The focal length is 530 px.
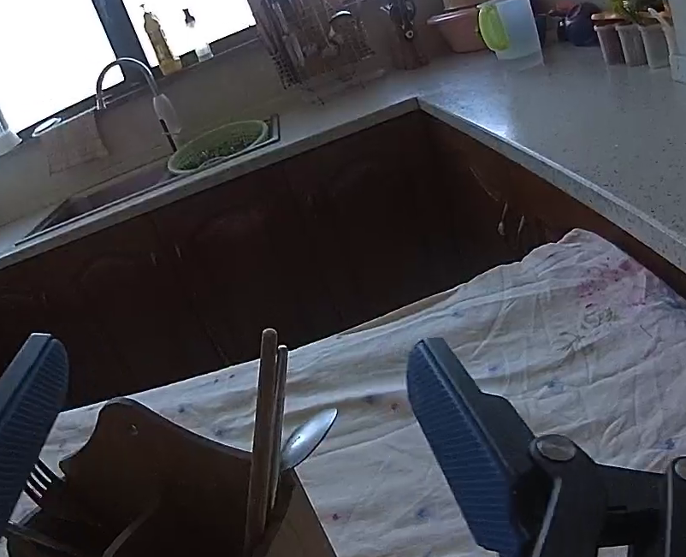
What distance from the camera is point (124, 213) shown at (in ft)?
4.01

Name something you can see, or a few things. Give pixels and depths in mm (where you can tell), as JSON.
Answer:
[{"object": "sink", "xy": [120, 195]}, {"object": "green colander", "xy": [222, 144]}, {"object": "grey counter", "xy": [650, 161], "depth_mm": 515}, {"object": "spoon", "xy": [308, 439], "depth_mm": 207}]

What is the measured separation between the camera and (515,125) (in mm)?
771

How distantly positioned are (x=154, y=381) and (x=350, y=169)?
0.82 meters

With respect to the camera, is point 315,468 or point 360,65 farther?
point 360,65

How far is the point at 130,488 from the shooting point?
24.5 centimetres

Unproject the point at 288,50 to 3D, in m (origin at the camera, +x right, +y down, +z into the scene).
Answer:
(-0.143, -0.661, 1.429)

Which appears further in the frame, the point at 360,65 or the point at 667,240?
the point at 360,65

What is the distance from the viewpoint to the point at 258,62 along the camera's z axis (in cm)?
160.2

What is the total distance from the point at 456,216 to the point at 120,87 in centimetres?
121.9

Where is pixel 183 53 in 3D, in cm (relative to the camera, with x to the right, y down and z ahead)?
(-53.4, -77.2, 163.5)

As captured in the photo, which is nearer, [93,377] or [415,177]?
[415,177]

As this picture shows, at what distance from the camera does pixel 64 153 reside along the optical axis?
1637 millimetres

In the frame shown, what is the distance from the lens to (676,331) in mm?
375

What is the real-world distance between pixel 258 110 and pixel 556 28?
0.98 m

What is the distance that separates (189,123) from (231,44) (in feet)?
1.07

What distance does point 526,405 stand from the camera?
38.2cm

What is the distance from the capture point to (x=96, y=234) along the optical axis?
1235mm
